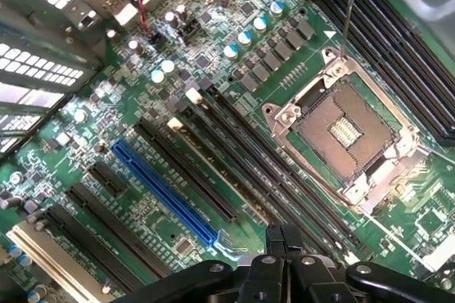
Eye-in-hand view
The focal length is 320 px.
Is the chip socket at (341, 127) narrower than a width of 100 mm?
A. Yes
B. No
A
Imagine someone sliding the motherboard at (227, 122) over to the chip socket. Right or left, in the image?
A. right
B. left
A
